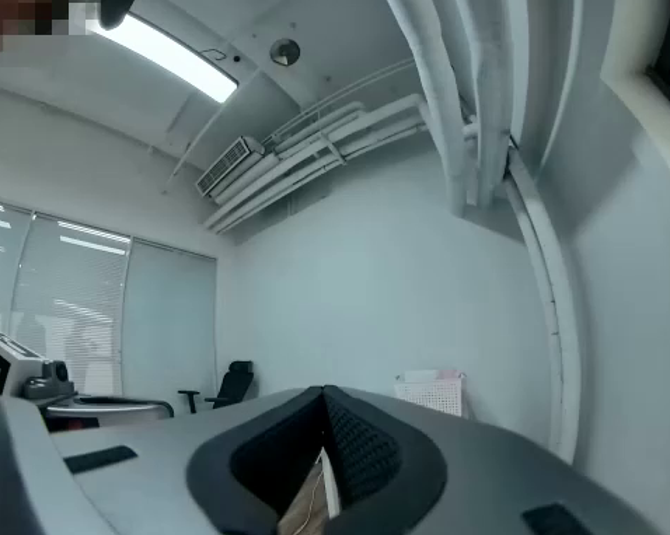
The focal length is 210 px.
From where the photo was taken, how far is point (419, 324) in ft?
4.718

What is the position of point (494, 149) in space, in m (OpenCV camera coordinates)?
(0.764, -0.572, 0.816)

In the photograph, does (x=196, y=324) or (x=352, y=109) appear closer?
(x=352, y=109)

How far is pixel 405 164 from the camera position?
1.792 meters

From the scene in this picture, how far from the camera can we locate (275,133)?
188.2cm

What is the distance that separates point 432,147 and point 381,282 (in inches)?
51.18

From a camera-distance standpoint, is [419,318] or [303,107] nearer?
[419,318]

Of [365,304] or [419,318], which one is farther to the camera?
[365,304]

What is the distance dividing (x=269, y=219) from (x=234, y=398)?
86.13 inches

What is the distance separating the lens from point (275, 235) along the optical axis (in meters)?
2.486

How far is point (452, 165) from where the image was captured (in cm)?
98.3

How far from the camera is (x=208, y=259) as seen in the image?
2.512 meters

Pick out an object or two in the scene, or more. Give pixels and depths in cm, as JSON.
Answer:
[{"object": "basket", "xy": [429, 392], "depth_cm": 90.4}]

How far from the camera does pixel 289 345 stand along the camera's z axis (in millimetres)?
1988

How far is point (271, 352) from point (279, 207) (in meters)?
1.739

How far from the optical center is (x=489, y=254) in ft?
4.261

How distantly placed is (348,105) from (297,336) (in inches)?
84.49

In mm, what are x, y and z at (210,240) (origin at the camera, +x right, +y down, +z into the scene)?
(-1679, -388, 2596)
